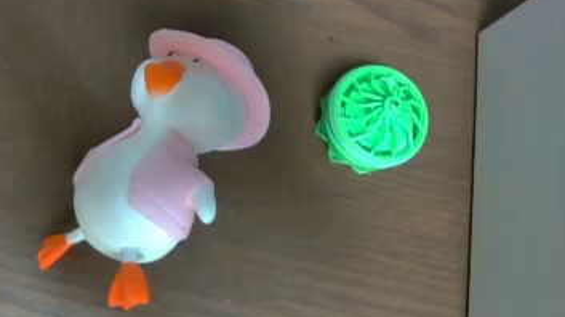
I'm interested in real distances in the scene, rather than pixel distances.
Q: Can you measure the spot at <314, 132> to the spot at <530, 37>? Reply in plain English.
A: I'd say 11.4 cm.
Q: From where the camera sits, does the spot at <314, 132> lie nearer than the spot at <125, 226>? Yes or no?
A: no
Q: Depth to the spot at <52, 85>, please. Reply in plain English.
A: Approximately 24.5 cm.
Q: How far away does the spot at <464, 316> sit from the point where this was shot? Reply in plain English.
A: 28.6 cm from the camera.
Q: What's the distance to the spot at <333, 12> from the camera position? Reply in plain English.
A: Depth: 30.2 cm.
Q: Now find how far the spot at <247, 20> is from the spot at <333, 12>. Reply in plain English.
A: Best guess: 5.0 cm.
